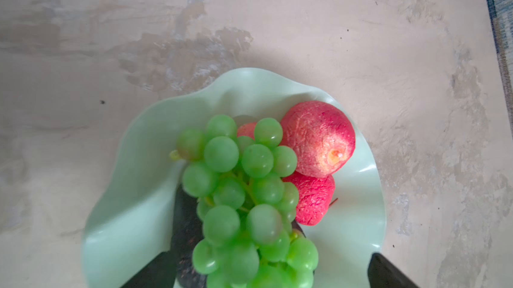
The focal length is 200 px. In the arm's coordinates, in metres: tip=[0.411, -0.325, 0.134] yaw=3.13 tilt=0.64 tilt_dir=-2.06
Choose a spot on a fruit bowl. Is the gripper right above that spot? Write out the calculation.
Fruit bowl: pixel (128, 226)
Where the gripper would land: (260, 254)
Offset right in the picture: about -0.076 m
Offset up in the picture: about 0.006 m
Picture right, in the arm's axes = (cos(yaw), sin(yaw)) = (cos(3.13), sin(3.13)) = (-1.000, 0.012)
Picture up, in the arm's axes = (-sin(yaw), cos(yaw)) = (-0.012, -1.000)
Move = offset right * picture right + offset up * picture up = -0.076 * (-1.000, 0.012) + 0.006 * (-0.012, -1.000) = (0.076, -0.007) m
New position = tip + move = (0.411, -0.325) + (0.076, -0.007) = (0.487, -0.332) m
Length of the move = sqrt(0.076^2 + (-0.007)^2) = 0.076 m
Lined up (within 0.02 m)? 0.076 >= 0.02, so no
